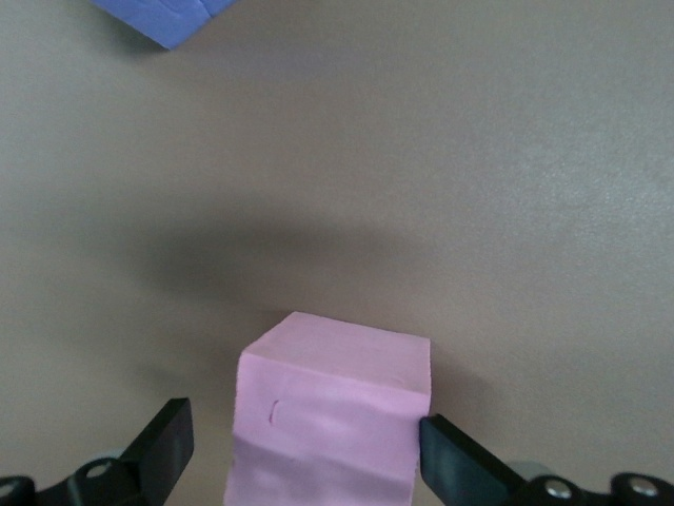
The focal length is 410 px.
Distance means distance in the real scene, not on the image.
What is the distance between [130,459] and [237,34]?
17.2 cm

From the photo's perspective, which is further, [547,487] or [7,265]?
[7,265]

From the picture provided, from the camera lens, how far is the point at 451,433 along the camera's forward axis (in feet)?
0.391

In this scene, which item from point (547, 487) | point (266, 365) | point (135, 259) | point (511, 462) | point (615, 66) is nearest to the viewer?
point (547, 487)

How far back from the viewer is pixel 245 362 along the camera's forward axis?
0.134 meters

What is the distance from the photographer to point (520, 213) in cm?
16.7

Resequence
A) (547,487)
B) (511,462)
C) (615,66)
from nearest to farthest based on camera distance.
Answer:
(547,487), (615,66), (511,462)

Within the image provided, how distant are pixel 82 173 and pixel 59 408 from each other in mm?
130

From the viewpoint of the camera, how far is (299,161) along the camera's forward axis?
0.601 feet

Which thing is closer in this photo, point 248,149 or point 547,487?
point 547,487

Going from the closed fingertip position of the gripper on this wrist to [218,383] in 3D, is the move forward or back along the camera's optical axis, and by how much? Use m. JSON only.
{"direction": "forward", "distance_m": 0.038}

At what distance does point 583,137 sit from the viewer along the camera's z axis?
16.0cm

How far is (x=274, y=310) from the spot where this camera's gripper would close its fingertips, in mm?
48

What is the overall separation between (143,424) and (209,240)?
0.105 meters

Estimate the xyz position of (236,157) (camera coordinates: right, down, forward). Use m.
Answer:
(-0.048, -0.045, 0.189)

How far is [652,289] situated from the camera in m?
0.160

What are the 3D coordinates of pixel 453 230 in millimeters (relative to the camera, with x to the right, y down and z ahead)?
(48, -10, 173)

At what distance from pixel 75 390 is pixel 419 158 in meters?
0.217

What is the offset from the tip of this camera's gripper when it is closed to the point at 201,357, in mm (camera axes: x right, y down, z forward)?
(-58, -8, 38)

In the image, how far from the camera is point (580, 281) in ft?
0.542

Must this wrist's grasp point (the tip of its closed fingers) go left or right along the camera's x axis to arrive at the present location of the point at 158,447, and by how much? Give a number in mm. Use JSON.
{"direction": "left", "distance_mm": 43}

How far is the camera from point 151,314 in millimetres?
206

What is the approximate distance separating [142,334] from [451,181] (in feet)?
0.552

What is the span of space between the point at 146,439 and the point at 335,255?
0.101 meters

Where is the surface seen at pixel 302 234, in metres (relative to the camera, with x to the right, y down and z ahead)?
(-0.017, -0.009, 0.186)

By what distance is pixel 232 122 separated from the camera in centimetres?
18.8

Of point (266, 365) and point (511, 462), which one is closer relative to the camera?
point (266, 365)
